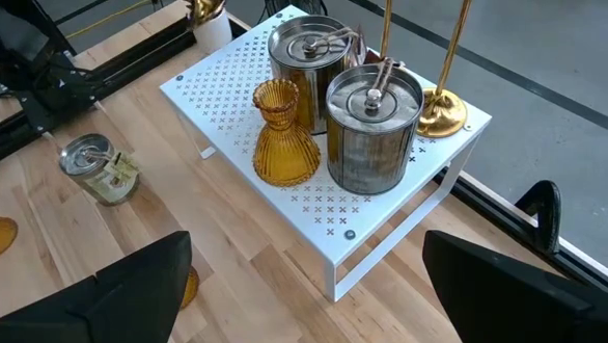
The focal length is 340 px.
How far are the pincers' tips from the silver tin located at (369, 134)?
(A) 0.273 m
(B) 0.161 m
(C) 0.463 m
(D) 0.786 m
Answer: B
